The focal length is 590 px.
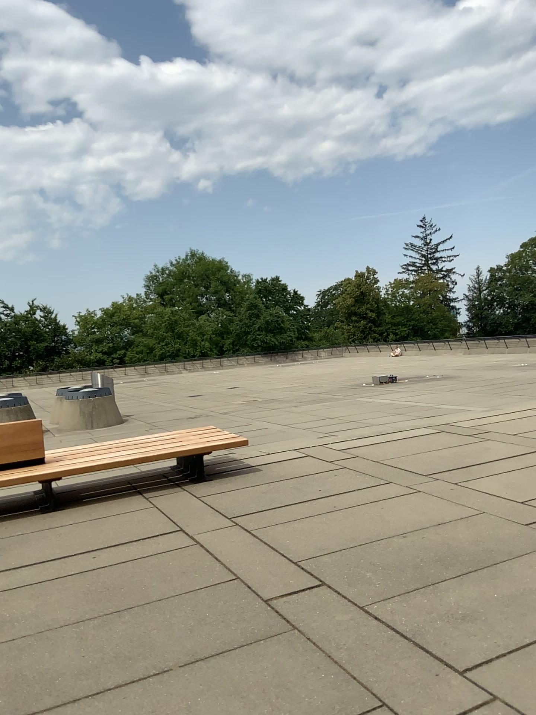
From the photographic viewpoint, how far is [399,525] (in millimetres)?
4430

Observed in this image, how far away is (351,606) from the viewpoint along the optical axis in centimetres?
322

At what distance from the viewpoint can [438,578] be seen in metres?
3.50

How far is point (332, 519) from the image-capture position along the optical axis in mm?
4645

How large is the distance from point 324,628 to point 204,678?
0.67 m

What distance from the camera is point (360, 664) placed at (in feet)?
8.76

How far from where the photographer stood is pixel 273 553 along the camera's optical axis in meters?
4.05

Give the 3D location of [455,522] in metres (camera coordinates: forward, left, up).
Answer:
(4.41, -1.38, -1.24)

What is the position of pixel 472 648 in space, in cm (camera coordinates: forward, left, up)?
(273, -93, -135)

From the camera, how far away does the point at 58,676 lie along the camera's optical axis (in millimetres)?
2748

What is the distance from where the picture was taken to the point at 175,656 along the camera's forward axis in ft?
9.35

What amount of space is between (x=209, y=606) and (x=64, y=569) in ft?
4.33

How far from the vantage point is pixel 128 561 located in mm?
4133

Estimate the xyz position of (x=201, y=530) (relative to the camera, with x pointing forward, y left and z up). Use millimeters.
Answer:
(4637, 532, -1369)
